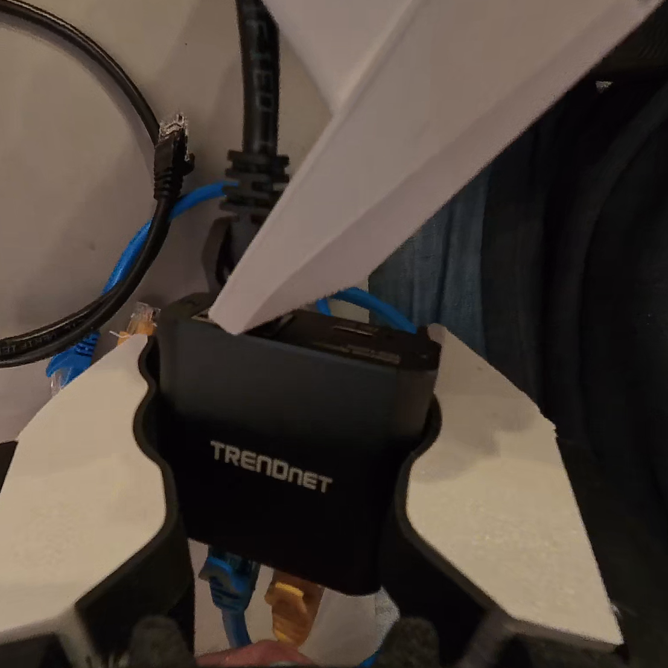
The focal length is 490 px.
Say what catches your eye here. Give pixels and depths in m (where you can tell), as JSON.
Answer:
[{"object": "blue cord", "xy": [135, 254]}, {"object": "black switch", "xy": [291, 449], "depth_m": 0.089}]

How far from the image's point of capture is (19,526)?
66mm

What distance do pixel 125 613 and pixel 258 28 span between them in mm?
96

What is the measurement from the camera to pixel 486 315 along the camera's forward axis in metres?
0.350

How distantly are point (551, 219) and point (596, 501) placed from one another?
298 millimetres

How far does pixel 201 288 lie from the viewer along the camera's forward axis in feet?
0.793

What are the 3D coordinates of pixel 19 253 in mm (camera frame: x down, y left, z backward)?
(-34, 137, -201)

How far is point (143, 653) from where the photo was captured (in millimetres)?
52

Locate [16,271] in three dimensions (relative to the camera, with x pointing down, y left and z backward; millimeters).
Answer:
(-26, 139, -201)

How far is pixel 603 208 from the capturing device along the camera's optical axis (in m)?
0.308

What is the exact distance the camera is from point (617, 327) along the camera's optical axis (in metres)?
0.299

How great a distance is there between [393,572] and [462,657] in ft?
0.047

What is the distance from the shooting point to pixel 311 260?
2.70 inches

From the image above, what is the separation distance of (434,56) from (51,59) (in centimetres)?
21.7

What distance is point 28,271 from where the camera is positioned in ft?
0.666
